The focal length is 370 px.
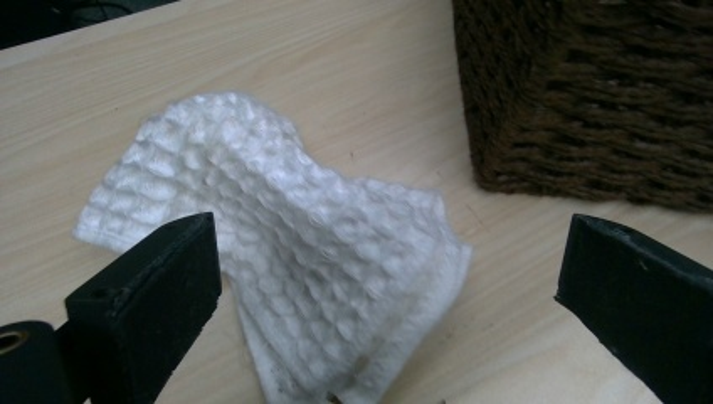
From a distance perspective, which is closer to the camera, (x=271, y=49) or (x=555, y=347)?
(x=555, y=347)

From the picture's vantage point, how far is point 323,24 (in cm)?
27.6

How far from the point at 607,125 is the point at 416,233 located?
0.10 meters

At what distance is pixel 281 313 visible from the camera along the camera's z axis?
0.504 ft

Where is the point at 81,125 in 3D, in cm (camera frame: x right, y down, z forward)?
(-17.2, -4.8, 22.7)

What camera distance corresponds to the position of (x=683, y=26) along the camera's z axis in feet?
0.38

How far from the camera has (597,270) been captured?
0.08 meters

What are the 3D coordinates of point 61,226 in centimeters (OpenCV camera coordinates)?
(-15.7, 1.3, 19.2)

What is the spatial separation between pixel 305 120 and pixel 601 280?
0.19 metres

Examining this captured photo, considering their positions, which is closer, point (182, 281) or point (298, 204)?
point (182, 281)

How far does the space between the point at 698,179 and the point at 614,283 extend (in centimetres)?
15.1

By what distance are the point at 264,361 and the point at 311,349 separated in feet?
0.09

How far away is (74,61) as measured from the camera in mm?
256

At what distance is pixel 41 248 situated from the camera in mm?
185

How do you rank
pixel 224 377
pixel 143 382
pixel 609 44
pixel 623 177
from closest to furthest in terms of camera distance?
pixel 143 382
pixel 609 44
pixel 224 377
pixel 623 177

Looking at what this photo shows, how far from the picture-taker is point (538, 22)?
135mm

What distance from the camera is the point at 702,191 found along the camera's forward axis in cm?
17.9

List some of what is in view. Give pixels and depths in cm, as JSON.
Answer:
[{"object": "dark brown wicker basket", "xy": [589, 101], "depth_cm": 14.7}, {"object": "crumpled white waffle cloth", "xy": [311, 244], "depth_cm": 14.3}]
